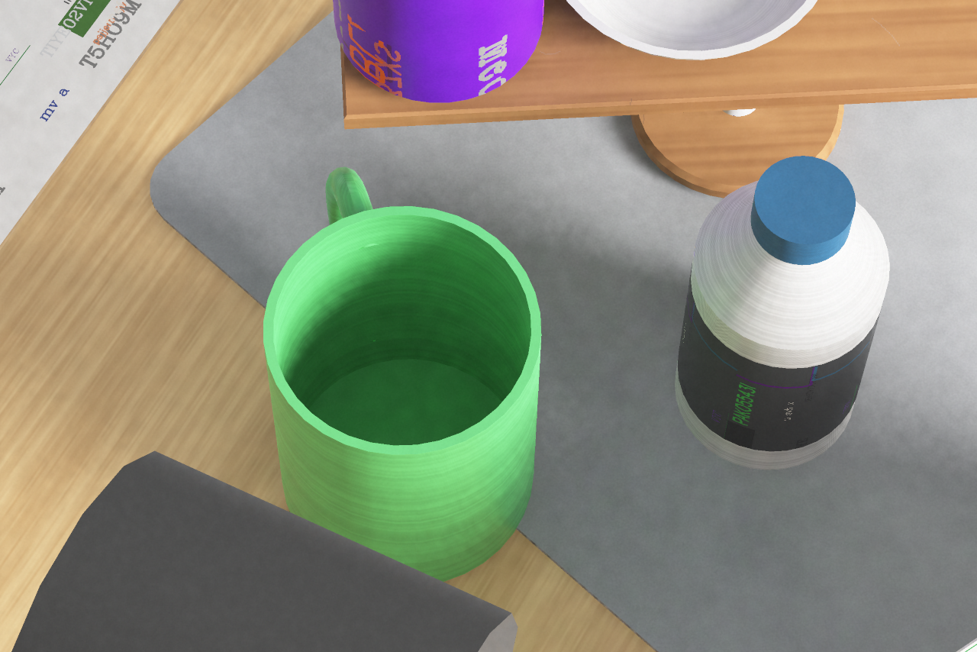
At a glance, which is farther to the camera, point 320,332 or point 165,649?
point 320,332

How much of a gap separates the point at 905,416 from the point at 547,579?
0.133 meters

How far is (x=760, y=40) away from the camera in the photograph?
2.995ft

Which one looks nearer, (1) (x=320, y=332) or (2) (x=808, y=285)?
(2) (x=808, y=285)

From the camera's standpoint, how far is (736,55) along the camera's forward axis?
3.061 ft

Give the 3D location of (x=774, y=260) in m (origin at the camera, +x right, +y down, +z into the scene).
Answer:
(0.085, -0.020, 0.882)

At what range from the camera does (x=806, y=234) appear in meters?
0.868

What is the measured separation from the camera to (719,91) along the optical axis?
3.041 ft

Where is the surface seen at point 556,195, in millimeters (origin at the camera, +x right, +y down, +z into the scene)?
(24, -45, 1021)

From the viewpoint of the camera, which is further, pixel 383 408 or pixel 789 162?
pixel 383 408

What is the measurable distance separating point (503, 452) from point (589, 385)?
101 millimetres

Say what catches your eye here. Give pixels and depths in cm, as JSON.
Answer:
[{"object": "mug", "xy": [405, 372], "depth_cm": 98.5}]

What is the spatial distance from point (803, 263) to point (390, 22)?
5.61 inches

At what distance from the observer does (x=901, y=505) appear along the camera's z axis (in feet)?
3.181

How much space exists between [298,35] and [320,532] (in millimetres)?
522

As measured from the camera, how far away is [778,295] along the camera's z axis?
88.6 cm

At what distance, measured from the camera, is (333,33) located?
1.049 metres

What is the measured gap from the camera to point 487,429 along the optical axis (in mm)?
867
